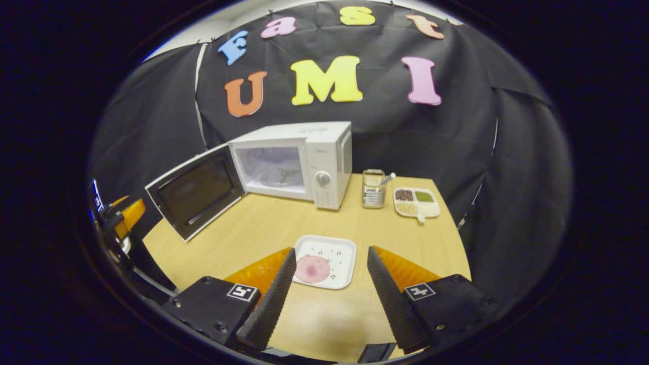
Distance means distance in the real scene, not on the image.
Between the spot at (324, 184) and the spot at (200, 136), the distance is 854 millimetres.
Between the spot at (213, 258) and the spot at (375, 135), the distance is 820 millimetres.
Between the spot at (429, 171) and the spot at (352, 87), the distance is 591 millimetres.
